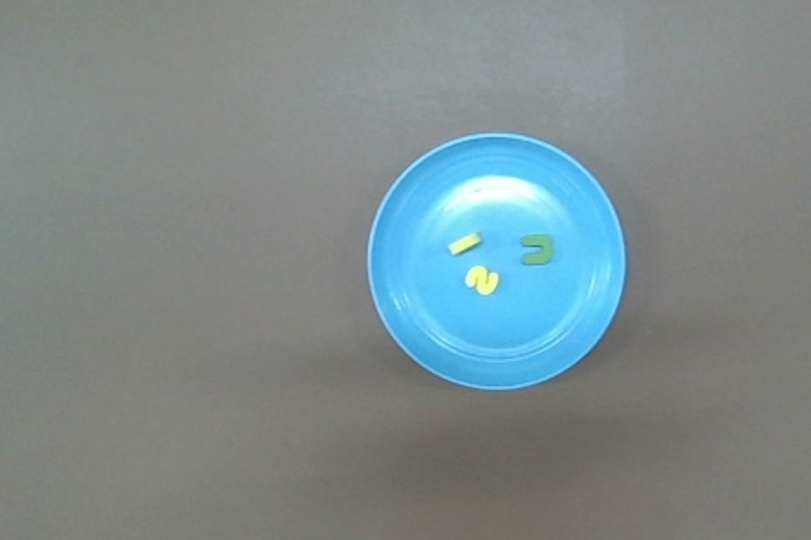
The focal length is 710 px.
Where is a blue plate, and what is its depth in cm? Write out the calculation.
Position in the image: (497, 246)
Edge pixels: (368, 261), (625, 261)
Size in pixels = 625 − 368 = 257 px
Physical size ≈ 19.8 cm
Distance = focal length × physical size / size in pixels = 710 × 19.8 / 257 = 54.7 cm
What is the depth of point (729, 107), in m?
0.542
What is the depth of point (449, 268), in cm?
56.4
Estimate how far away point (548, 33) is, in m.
0.534
